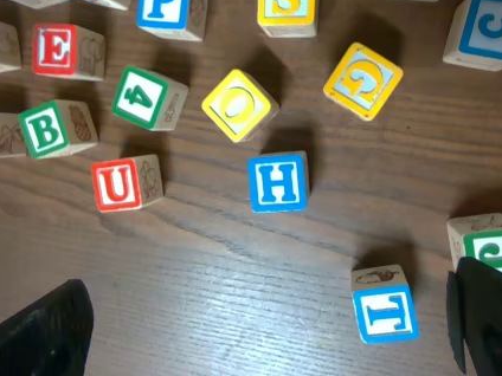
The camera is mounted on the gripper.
Question: The block located at (x=172, y=8) relative to the end effector axis, up/down, as seen from the wrist camera?
(A) down: 0.060 meters (B) up: 0.060 meters
Answer: (B) up: 0.060 meters

Question: How far does the arm still need to advance before the fingertips are even with the yellow cube located at (x=366, y=76)?
(A) 0.124 meters (B) 0.262 meters
Answer: (A) 0.124 meters

Question: Should the gripper go up or down in the onboard camera view so it's aimed squarely at the yellow cube located at (x=366, y=76)?
(A) down (B) up
Answer: (B) up

